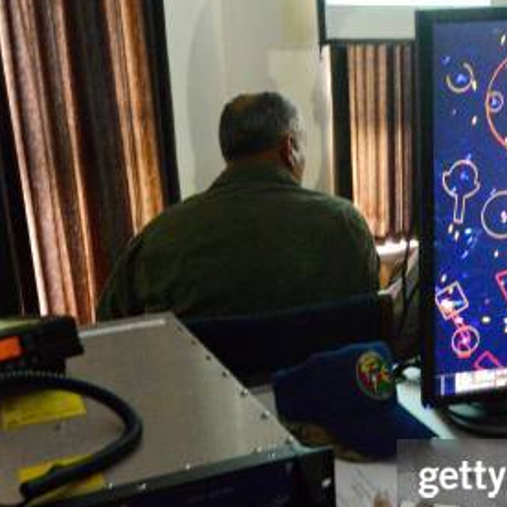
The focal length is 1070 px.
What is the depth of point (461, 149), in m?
1.32
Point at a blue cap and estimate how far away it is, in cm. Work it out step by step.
Pixel: (349, 399)
Opposite edges: (278, 371), (434, 434)
Span in pixels = sqrt((434 - 278)^2 + (434 - 371)^2) = 168 px
Actual span ≈ 21.4 cm
Depth = focal length * actual span / span in pixels = 1070 * 21.4 / 168 = 136.3 cm
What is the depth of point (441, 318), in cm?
138.0
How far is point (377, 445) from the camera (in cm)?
136.6
